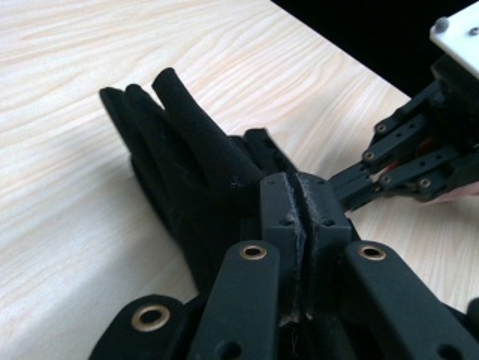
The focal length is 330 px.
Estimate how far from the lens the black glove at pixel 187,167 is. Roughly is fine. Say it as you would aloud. fifteen centimetres
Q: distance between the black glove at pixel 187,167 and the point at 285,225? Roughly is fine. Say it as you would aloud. eight centimetres
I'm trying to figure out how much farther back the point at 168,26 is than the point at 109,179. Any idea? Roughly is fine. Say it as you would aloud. twelve centimetres
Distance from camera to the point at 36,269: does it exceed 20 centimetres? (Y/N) N
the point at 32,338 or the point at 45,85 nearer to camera the point at 32,338
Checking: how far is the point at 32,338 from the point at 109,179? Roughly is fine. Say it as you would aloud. nine centimetres
